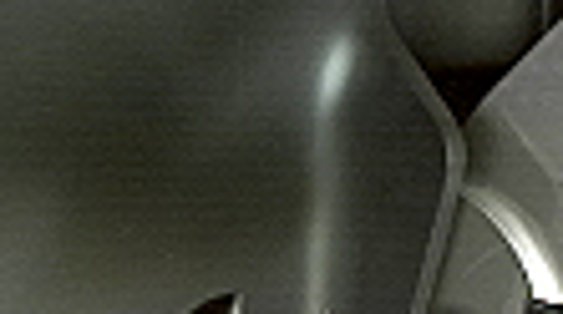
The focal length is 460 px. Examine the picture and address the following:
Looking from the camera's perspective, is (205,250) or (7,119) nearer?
(7,119)

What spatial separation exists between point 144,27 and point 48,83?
0.03 meters

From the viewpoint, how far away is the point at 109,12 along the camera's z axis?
0.13m

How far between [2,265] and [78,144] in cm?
4.1

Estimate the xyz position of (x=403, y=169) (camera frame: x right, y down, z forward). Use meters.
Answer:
(0.048, 0.005, 0.179)

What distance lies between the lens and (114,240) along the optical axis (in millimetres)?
151

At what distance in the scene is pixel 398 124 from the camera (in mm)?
176

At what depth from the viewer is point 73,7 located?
4.92 inches

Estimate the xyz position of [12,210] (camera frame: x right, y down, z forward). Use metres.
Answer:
(-0.077, 0.015, 0.132)

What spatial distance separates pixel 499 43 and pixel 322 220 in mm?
187

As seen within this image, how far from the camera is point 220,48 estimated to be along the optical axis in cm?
15.1

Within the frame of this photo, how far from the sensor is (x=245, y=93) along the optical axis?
16.2 cm

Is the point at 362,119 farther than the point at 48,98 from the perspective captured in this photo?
Yes

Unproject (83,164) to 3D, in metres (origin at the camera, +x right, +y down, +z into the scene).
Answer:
(-0.060, 0.002, 0.139)

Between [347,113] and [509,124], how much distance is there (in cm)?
6.1

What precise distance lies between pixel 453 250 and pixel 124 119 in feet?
0.47

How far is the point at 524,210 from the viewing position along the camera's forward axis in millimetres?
168

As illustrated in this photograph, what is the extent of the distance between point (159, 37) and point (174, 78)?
14 mm

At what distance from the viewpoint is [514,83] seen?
0.17 metres

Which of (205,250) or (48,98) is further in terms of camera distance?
(205,250)

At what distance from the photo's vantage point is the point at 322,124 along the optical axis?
182 millimetres
